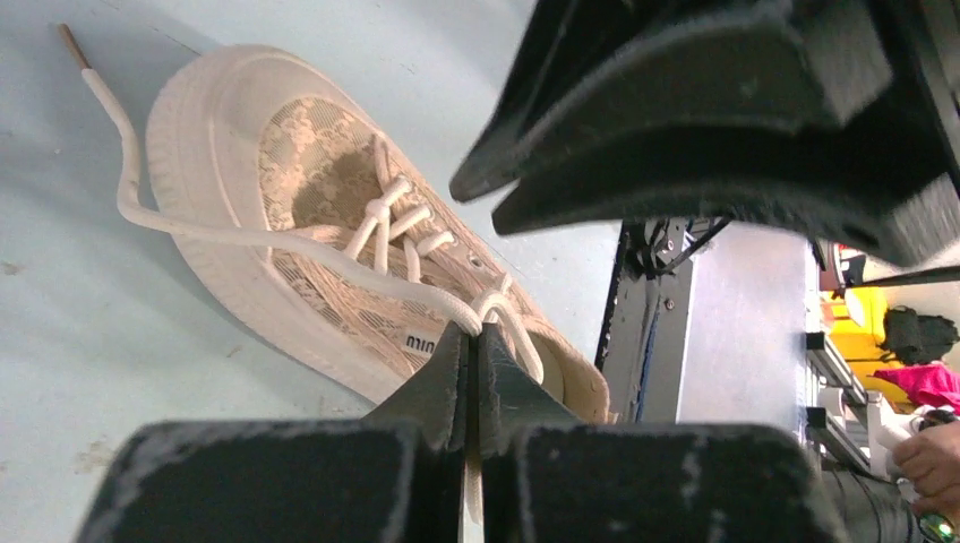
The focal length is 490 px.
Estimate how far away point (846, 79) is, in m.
0.070
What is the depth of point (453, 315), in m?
0.125
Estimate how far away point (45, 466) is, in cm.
16.2
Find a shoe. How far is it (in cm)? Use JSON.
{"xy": [284, 180], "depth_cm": 18.4}
